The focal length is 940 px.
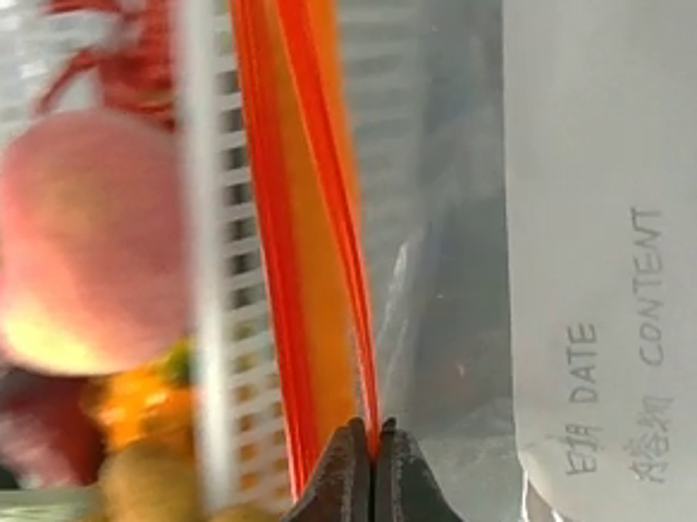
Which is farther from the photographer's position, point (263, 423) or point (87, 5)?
point (87, 5)

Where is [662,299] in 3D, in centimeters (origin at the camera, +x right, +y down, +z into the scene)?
(8.1, 1.0, 23.7)

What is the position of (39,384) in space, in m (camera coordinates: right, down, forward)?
(-0.118, 0.048, 0.360)

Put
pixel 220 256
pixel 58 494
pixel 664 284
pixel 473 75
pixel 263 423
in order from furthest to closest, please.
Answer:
1. pixel 58 494
2. pixel 473 75
3. pixel 263 423
4. pixel 220 256
5. pixel 664 284

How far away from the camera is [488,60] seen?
30.3 centimetres

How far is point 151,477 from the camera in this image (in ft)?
0.904

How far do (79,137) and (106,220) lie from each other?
0.025m

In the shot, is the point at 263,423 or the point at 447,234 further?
the point at 447,234

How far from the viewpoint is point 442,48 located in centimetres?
32.0

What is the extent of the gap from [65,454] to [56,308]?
0.427 feet

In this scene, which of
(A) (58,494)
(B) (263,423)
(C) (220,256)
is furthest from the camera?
(A) (58,494)

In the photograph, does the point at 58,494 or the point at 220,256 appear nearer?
the point at 220,256

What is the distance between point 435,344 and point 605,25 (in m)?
0.129

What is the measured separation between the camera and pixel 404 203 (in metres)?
0.326

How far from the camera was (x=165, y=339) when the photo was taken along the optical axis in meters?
0.268

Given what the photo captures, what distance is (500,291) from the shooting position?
0.303 meters

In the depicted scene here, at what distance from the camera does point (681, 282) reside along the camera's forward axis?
0.764ft

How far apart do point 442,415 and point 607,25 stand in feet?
0.474

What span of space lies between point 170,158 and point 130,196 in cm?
2.0

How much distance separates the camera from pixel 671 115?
9.10 inches

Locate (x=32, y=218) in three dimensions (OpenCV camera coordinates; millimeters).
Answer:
(-81, -11, 243)

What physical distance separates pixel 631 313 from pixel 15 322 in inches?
6.46

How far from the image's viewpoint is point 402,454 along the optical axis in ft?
0.417
